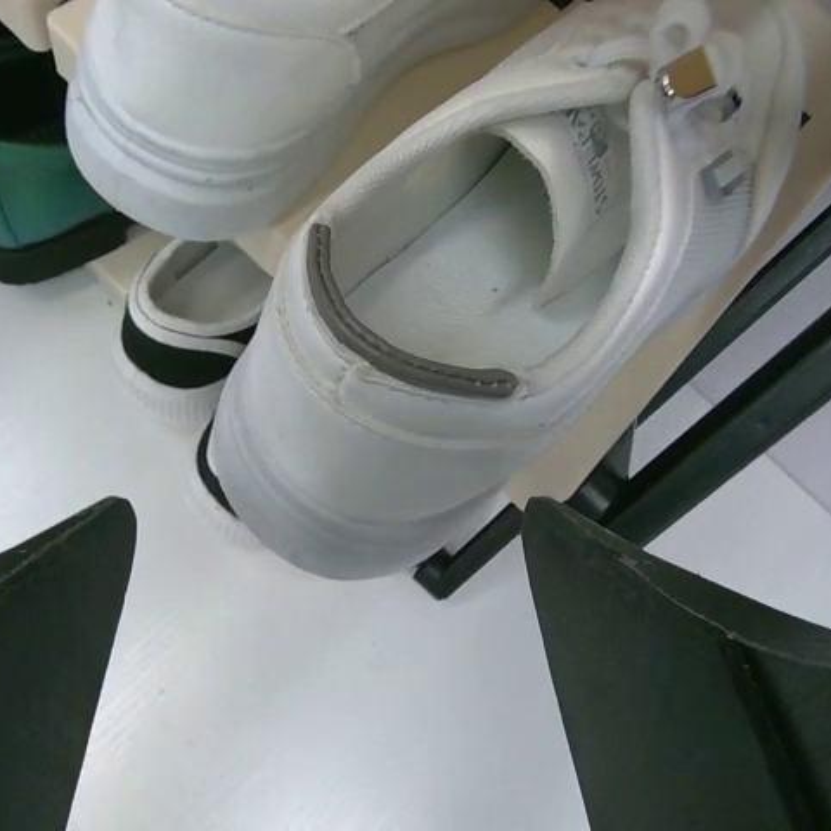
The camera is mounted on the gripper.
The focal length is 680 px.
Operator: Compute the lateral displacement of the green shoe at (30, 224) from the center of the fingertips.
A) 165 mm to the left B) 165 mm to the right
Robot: A
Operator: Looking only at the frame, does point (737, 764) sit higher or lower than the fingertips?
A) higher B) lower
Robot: B
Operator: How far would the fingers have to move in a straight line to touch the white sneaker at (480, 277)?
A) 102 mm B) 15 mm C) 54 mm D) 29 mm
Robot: A
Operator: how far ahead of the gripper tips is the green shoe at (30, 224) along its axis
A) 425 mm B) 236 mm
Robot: B
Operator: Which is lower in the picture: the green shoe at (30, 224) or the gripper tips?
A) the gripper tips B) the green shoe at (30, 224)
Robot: A
